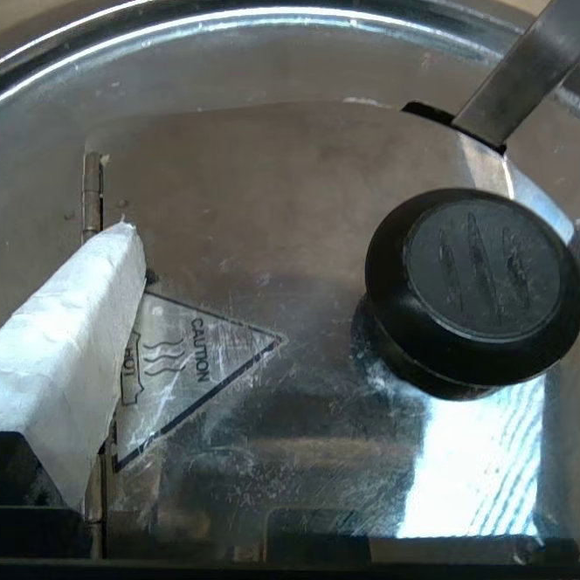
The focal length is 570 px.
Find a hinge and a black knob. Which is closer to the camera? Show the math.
Hinge: at (93, 188), depth ~ 14.4 cm
Black knob: at (474, 293), depth ~ 10.7 cm
Depths: 10.7 < 14.4
Answer: black knob
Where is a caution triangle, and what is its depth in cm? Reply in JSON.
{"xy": [196, 358], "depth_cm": 12.5}
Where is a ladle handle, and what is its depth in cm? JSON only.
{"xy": [553, 37], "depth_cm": 14.0}
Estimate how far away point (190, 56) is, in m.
0.171
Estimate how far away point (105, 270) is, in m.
0.110
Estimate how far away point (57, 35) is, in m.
0.164
